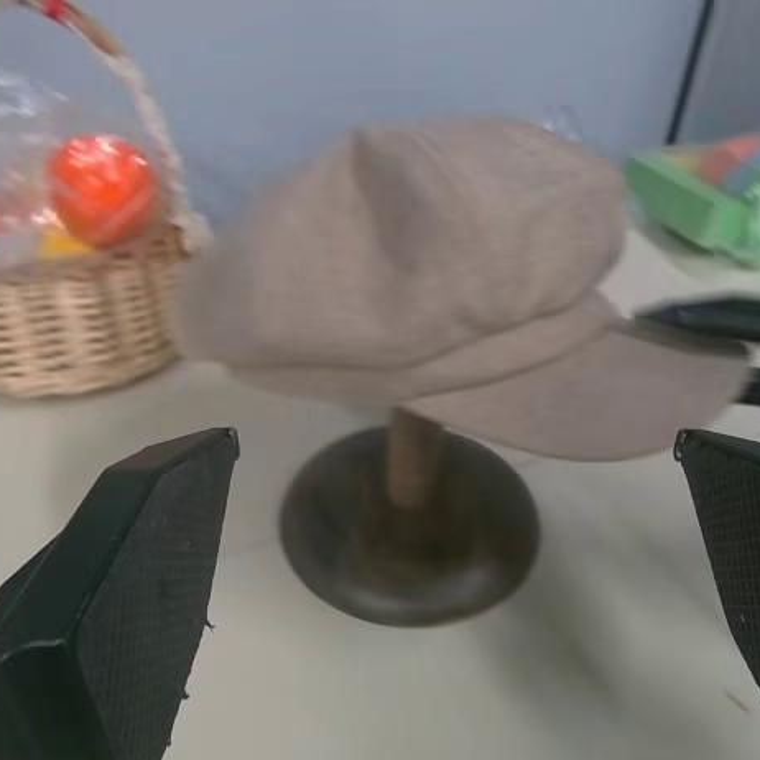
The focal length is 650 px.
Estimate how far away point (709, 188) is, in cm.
68.4
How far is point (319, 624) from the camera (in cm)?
33.0
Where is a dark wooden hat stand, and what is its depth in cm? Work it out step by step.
Position in the image: (407, 527)
Edges: (293, 478), (527, 576)
Apparent size = sqrt((527 - 293)^2 + (576 - 478)^2) = 254 px
Actual size: about 14.5 cm
Depth = focal length * actual size / apparent size = 650 * 14.5 / 254 = 37.1 cm
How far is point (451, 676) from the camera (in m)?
0.308
